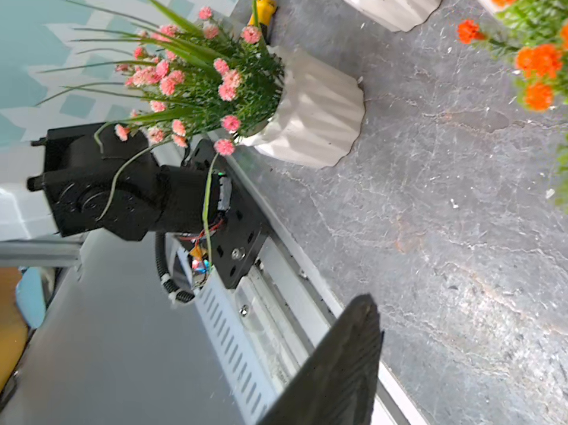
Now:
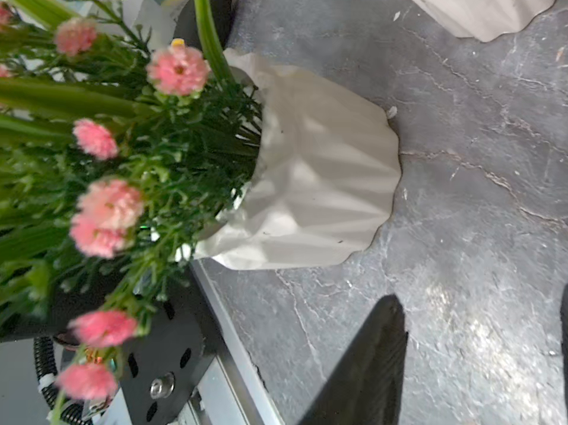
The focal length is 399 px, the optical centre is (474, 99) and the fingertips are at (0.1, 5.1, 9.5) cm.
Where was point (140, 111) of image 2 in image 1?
[234, 60]
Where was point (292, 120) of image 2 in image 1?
[298, 73]
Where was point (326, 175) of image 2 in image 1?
[318, 102]
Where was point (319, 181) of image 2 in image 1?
[314, 105]
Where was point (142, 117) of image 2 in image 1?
[235, 61]
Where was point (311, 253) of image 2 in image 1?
[314, 148]
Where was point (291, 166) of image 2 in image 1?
[299, 95]
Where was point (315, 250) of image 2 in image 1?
[316, 146]
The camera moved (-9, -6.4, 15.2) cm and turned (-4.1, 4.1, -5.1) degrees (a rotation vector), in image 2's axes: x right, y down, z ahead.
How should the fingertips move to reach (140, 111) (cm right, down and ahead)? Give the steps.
Same point in image 1: (234, 60)
Lens distortion: small
Corrected for the turn = (234, 60) rotated by (4.1, -4.1, 5.1) degrees = (196, 4)
Parallax in y = 4 - 111 = -107 px
Pixels from centre = 4 - 99 = -95 px
Depth = (focal length · move down - pixels from centre · move ahead) / parallax = (399 · (-6.4) - (-95) · 15.2) / (-107) = (-2553.6 - (-1444)) / (-107) = -1109.6 / (-107) = 10.4 cm
Right of the camera = (x - centre x) · depth / focal length = (140 - 474) · 10.4 / 399 = -8.7 cm
Down from the camera = (y - centre y) · depth / focal length = (111 - 99) · 10.4 / 399 = 0.3 cm
From the fingertips = (right, down, depth) - fingertips = (-8.7, 0.3, 10.4) - (0.1, 5.1, 9.5) = (-8.8, -4.8, 0.9) cm
Is that point where the fingertips would close? no
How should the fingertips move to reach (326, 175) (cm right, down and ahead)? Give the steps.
Same point in image 1: (318, 102)
Lens distortion: small
Corrected for the turn = (318, 102) rotated by (4.1, -4.1, 5.1) degrees = (285, 57)
Parallax in y = 57 - 175 = -118 px
Pixels from centre = 57 - 99 = -42 px
Depth = (focal length · move down - pixels from centre · move ahead) / parallax = (399 · (-6.4) - (-42) · 15.2) / (-118) = (-2553.6 - (-638.4)) / (-118) = -1915.2 / (-118) = 16.2 cm
Right of the camera ≈ -6.0 cm
Down from the camera ≈ 2.9 cm
From the fingertips = (right, down, depth) - fingertips = (-6.0, 2.9, 16.2) - (0.1, 5.1, 9.5) = (-6.1, -2.2, 6.7) cm
Is that point where the fingertips would close? no
